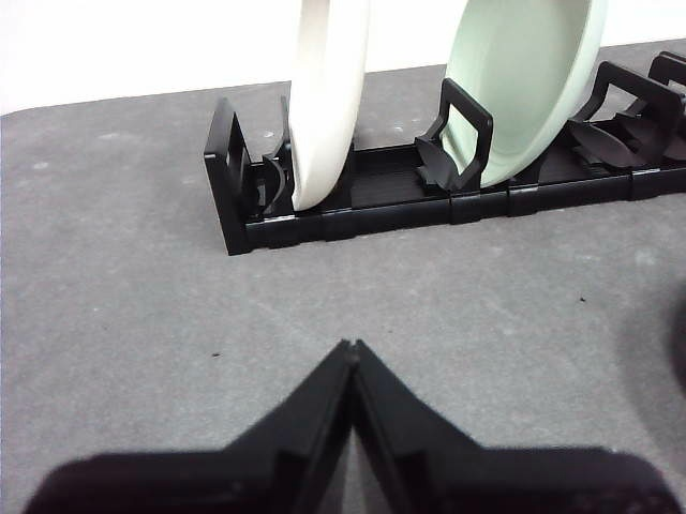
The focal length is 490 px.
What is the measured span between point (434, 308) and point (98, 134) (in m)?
0.485

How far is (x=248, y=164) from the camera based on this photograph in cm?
41.7

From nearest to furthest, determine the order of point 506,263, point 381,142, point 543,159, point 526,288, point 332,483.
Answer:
1. point 332,483
2. point 526,288
3. point 506,263
4. point 543,159
5. point 381,142

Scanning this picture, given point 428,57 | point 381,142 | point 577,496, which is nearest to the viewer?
point 577,496

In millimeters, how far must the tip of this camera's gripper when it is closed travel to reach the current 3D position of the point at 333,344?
158

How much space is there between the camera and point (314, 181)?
311 mm

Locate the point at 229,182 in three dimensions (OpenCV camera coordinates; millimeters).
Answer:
(-81, -51, 326)

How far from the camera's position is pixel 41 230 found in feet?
1.325

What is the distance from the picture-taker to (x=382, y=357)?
0.886 ft

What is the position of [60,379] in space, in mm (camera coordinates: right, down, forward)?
(-161, 68, 271)

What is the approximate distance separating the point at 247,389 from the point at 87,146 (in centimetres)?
43.1

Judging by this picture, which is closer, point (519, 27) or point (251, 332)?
point (251, 332)

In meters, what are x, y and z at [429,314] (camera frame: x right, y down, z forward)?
(0.047, 0.034, 0.295)

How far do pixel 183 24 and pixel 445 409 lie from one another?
25.05 inches

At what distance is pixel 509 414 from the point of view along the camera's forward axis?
0.236 m

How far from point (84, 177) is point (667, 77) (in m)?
0.549

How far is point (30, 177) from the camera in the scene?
49.4 cm

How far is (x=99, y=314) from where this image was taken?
1.027 ft

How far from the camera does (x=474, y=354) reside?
26.7 cm

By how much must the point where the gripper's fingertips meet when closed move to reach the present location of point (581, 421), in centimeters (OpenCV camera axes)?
(10.7, 4.8, 10.7)

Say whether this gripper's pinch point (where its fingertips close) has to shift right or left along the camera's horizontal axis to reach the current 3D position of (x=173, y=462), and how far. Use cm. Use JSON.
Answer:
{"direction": "left", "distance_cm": 2.1}

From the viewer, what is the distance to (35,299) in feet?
1.081

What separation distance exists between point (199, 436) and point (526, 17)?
369 millimetres

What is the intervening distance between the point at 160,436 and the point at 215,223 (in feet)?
0.645

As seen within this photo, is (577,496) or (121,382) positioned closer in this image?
(577,496)

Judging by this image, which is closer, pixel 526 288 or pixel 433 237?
pixel 526 288

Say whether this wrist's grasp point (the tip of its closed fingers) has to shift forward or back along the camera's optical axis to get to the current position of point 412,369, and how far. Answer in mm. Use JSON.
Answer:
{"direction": "forward", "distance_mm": 138}
